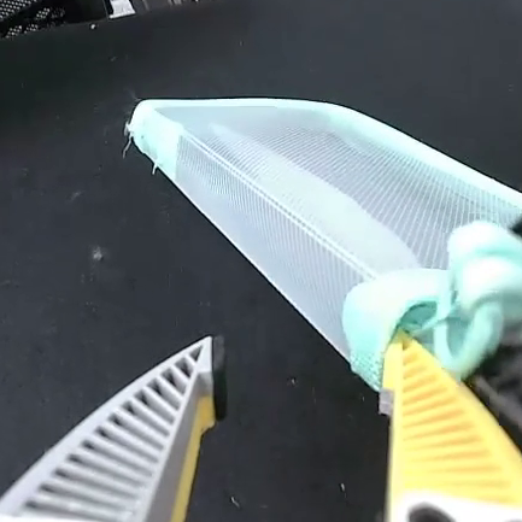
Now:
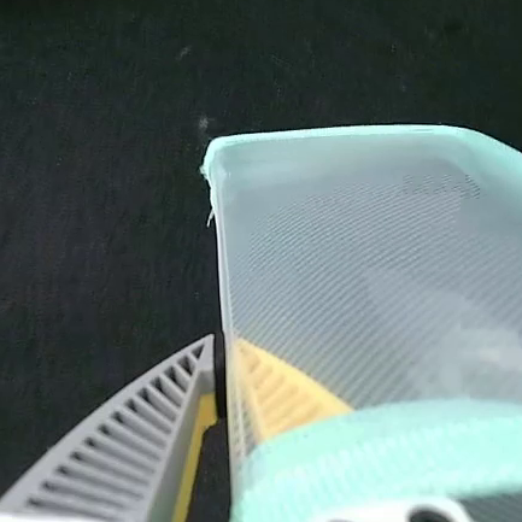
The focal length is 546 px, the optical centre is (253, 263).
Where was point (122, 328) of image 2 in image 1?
hidden
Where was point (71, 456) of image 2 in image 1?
on the gripper
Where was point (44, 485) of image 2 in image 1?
on the gripper
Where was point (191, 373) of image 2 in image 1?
on the gripper
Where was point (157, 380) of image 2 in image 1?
on the gripper
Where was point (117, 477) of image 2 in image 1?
on the gripper
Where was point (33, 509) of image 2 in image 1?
on the gripper
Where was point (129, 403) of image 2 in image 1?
on the gripper
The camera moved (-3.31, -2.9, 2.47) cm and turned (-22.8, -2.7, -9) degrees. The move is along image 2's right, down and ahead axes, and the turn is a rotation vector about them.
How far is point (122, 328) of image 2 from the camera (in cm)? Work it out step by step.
Same point in image 1: hidden, so can't triangulate
Estimated depth ~ 21.3 cm
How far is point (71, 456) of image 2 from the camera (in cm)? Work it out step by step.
Same point in image 1: it moves with the camera, so can't triangulate
Estimated depth ~ 9.0 cm
